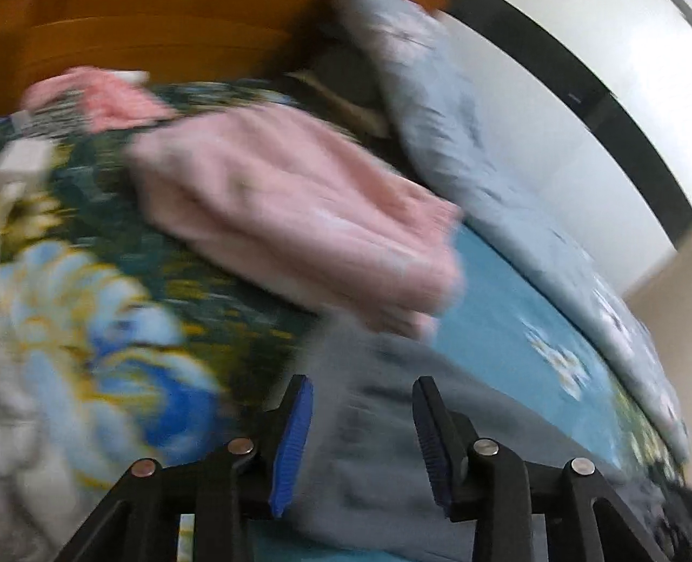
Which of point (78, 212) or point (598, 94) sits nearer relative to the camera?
point (78, 212)

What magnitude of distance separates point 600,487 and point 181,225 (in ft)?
0.828

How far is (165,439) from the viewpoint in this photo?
5.66 inches

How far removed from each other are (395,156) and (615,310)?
0.773 meters

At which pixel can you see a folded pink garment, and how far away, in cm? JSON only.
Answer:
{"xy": [298, 218], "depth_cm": 21.0}

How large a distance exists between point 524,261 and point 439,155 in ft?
0.928

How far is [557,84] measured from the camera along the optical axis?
1.289 meters

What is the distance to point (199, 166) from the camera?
19.7 centimetres

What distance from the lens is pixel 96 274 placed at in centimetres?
17.4

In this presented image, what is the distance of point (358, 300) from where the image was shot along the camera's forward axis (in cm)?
22.3

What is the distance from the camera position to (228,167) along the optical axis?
20.6 centimetres

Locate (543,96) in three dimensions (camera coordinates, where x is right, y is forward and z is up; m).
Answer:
(1.057, 1.362, 1.021)

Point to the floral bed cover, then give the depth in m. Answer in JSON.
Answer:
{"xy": [100, 303], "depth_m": 0.166}

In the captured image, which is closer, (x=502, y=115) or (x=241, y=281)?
(x=241, y=281)

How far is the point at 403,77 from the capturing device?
0.528 meters

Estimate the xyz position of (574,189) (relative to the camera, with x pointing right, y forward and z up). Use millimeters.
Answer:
(1314, 1527, 547)

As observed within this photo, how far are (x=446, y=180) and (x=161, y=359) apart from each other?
58.8cm

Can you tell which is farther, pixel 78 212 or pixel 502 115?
pixel 502 115

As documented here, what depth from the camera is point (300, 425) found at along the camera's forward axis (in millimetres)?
92
